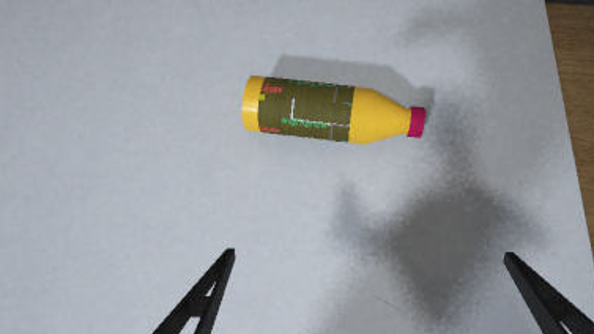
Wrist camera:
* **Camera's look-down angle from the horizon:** 68 degrees
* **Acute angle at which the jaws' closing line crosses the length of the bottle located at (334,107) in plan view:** 7 degrees
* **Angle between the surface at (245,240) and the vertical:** 90 degrees
